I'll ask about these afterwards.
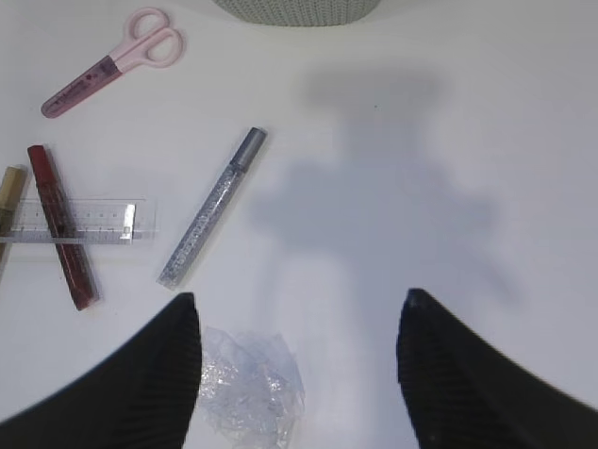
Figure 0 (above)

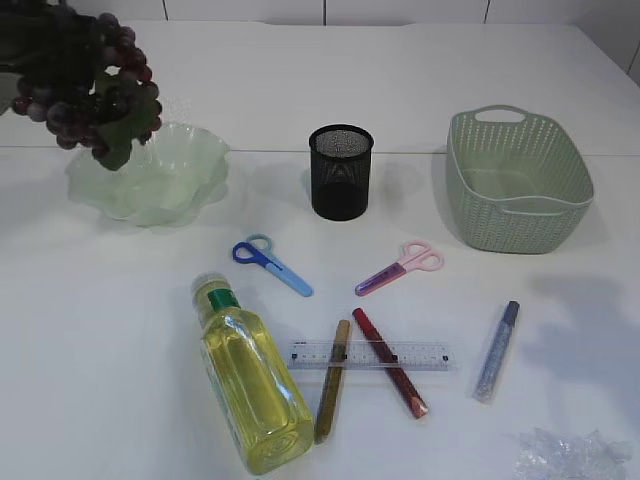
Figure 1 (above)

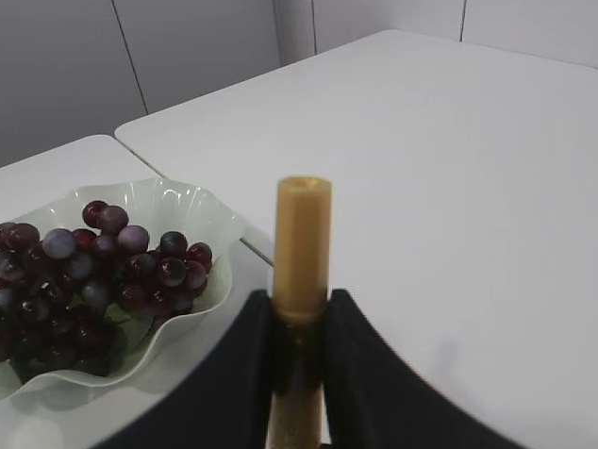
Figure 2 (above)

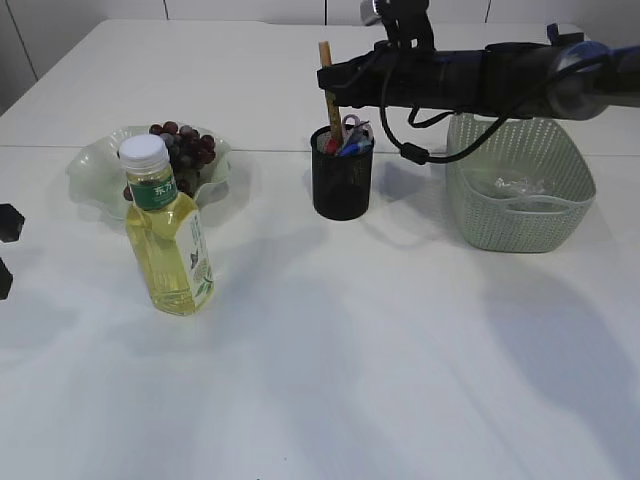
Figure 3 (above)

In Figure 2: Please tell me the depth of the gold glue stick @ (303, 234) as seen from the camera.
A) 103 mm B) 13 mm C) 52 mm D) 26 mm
A)
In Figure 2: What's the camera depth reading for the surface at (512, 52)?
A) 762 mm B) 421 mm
A)
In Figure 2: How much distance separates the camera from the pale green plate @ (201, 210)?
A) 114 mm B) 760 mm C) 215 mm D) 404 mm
D)
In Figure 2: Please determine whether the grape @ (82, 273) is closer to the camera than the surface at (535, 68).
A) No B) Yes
B)
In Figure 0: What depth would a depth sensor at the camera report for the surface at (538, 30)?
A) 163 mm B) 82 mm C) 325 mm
C)
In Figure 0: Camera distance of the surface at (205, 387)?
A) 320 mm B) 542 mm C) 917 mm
A)
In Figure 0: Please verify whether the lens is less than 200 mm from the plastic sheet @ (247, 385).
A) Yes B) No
B)
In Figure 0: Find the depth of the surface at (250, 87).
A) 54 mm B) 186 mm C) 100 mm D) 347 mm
D)
